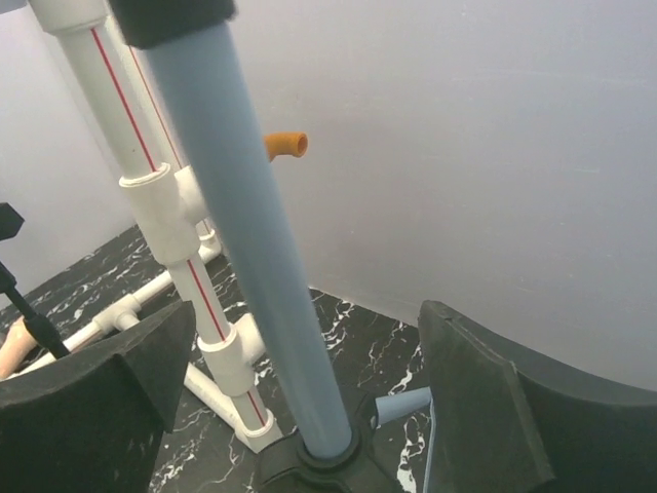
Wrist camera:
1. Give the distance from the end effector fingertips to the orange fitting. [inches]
9.6 in
